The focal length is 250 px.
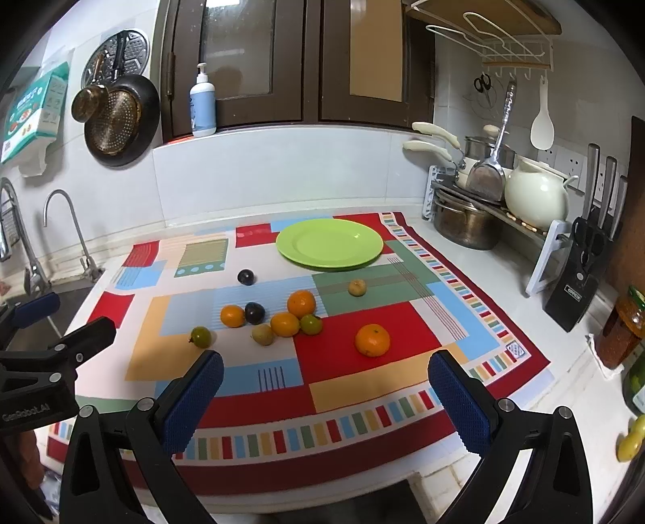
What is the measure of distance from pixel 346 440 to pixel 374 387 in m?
0.071

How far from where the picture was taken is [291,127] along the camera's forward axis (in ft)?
1.610

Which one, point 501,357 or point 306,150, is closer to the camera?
point 501,357

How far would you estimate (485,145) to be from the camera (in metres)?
0.438

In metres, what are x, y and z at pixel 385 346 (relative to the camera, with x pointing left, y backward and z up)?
(-0.070, -0.276, -0.080)

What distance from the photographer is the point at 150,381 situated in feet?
0.761

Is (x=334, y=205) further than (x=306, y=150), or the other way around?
(x=334, y=205)

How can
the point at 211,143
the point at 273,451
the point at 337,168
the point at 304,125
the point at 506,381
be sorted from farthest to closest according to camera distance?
the point at 337,168
the point at 304,125
the point at 211,143
the point at 506,381
the point at 273,451

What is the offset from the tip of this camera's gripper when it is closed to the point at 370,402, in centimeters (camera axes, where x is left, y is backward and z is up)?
(-4.6, -10.7, -9.6)

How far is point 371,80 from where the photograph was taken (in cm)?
51.3

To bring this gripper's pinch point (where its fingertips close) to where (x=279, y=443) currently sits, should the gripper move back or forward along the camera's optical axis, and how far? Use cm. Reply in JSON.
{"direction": "forward", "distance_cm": 6.7}

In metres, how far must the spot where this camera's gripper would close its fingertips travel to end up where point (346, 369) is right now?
0.163

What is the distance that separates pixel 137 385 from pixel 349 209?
23.13 inches

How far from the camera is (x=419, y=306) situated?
0.367m

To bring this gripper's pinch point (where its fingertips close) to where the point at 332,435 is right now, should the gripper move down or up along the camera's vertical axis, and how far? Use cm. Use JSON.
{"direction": "down", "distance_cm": 11.7}

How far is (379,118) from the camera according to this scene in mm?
574

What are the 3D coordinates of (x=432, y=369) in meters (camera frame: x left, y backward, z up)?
(-0.049, -0.102, -0.042)

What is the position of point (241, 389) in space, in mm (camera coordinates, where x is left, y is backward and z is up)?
(94, -244, -125)

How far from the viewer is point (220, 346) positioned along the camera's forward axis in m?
0.294

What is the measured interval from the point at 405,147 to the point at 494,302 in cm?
43.1

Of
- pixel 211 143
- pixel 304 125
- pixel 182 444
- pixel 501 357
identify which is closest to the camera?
pixel 182 444

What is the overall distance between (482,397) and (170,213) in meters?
0.657

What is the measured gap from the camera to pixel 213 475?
0.157 meters

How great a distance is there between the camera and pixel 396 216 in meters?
0.642

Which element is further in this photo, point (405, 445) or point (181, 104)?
point (181, 104)

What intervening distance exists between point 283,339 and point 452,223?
19.26 inches

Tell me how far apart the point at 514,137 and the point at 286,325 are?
2.413ft
